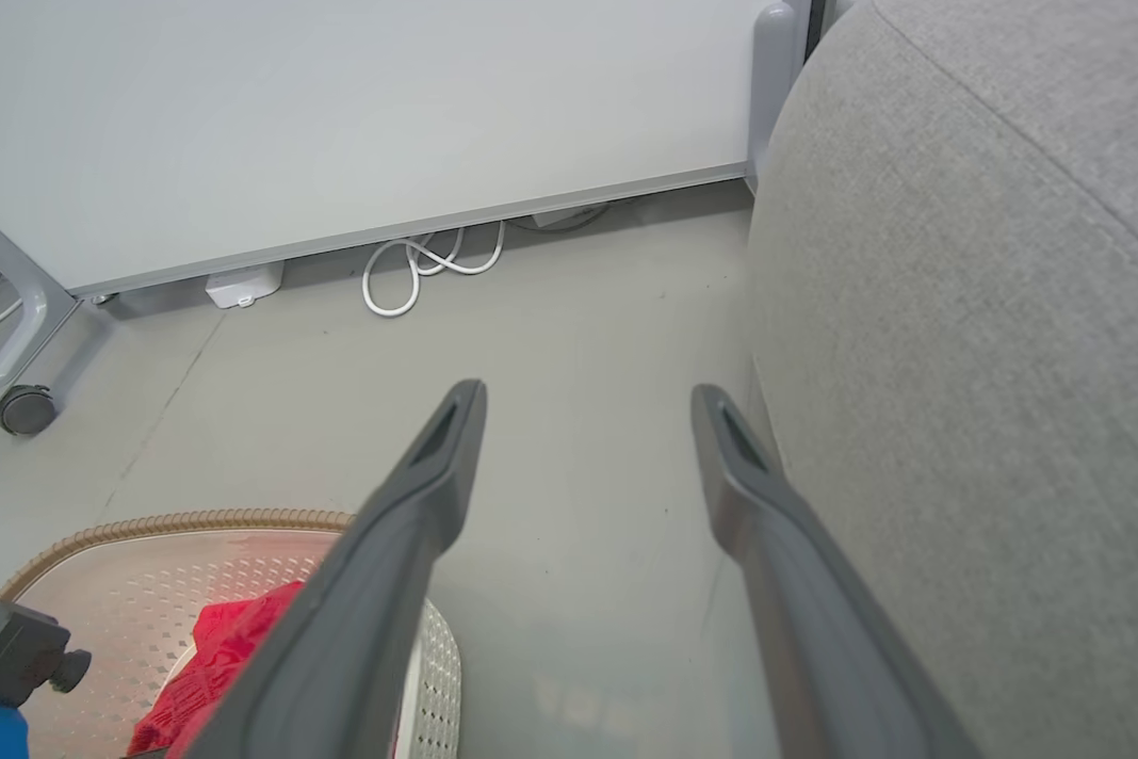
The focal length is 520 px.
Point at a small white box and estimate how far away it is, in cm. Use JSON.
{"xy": [243, 286], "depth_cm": 71.2}
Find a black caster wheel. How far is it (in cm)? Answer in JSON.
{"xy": [21, 408], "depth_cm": 60.6}
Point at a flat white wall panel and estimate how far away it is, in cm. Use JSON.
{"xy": [341, 119], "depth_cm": 54.7}
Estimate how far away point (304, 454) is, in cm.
54.0
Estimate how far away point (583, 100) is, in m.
0.551
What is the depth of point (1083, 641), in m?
0.104
